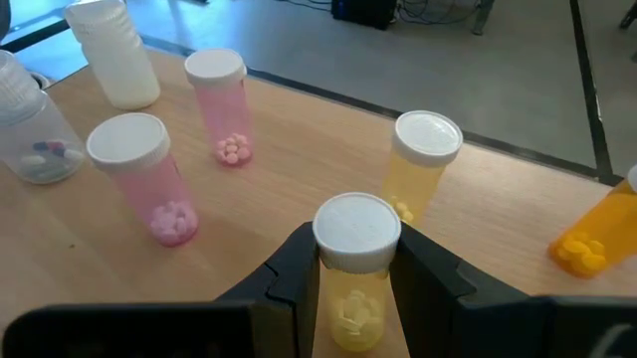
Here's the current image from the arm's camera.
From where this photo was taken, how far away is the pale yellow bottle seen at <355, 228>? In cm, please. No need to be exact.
9 cm
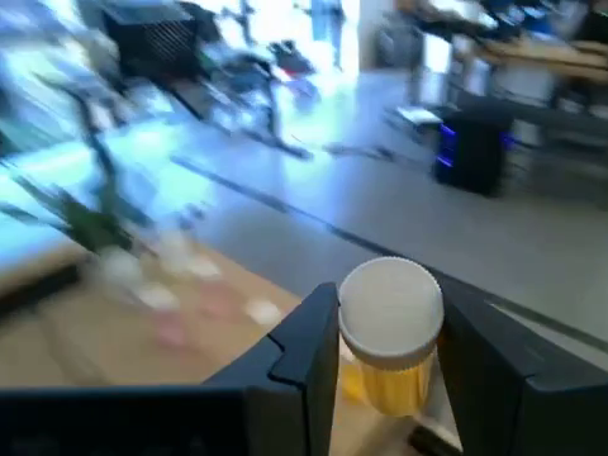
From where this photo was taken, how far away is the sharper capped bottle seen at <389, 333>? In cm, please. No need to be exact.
9 cm
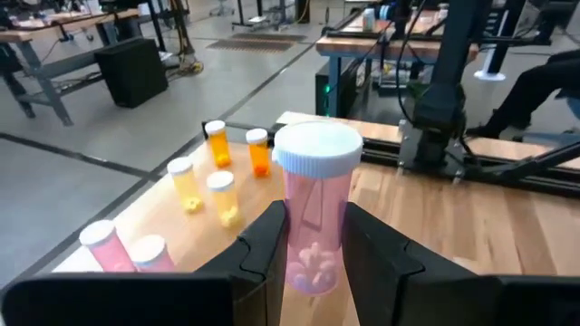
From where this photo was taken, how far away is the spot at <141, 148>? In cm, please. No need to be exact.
239 cm
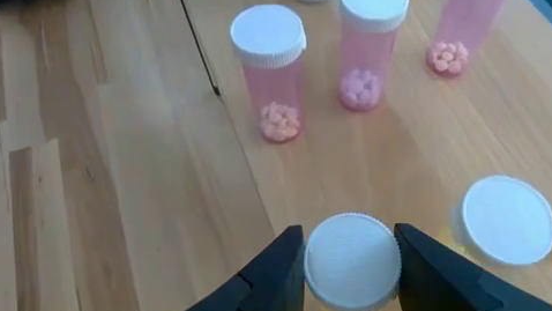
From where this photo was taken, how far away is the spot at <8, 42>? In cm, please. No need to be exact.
45 cm
